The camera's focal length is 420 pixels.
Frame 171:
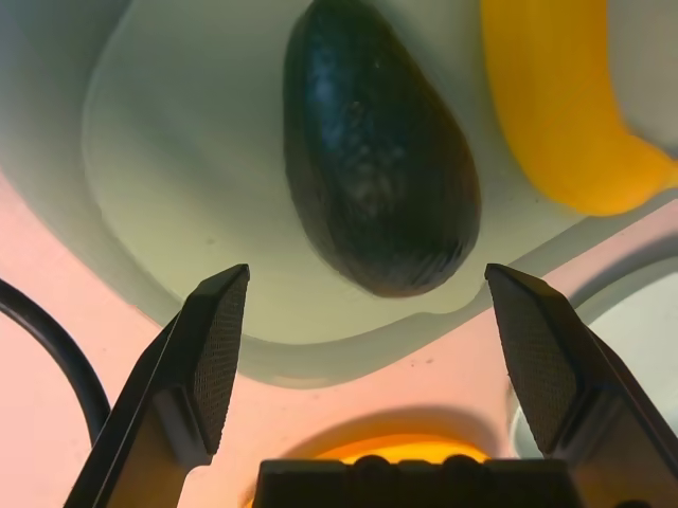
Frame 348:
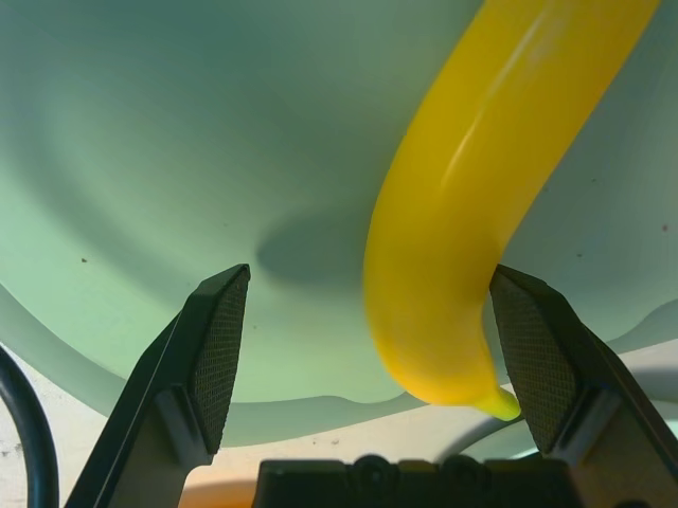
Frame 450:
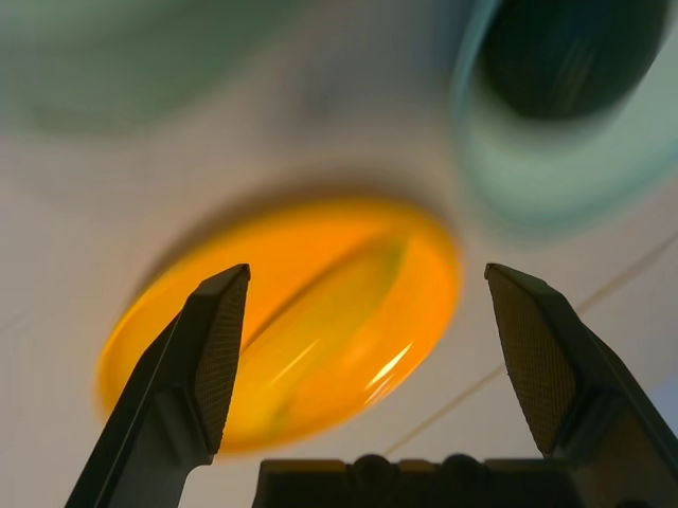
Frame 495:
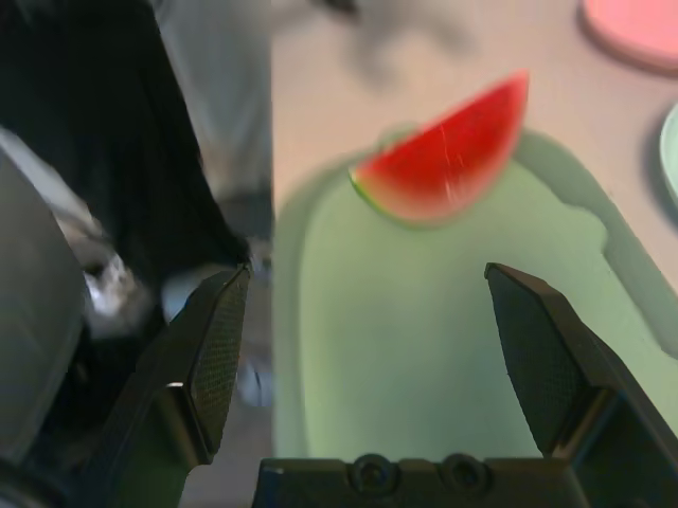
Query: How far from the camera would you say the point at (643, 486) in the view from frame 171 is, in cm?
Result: That's 6.9 cm.
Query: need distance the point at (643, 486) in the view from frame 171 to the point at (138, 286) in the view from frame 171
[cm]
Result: I'd say 18.2 cm.
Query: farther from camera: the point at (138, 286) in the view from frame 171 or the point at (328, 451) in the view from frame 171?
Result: The point at (328, 451) in the view from frame 171, by depth.
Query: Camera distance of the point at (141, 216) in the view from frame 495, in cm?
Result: Close to 65.5 cm.
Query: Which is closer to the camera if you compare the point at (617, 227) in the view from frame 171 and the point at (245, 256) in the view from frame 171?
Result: Looks like the point at (245, 256) in the view from frame 171.
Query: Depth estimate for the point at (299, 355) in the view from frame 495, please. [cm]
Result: Looks like 24.5 cm.
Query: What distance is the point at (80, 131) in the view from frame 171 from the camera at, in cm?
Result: About 14.7 cm.
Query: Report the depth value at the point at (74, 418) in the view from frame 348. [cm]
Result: That's 19.1 cm.
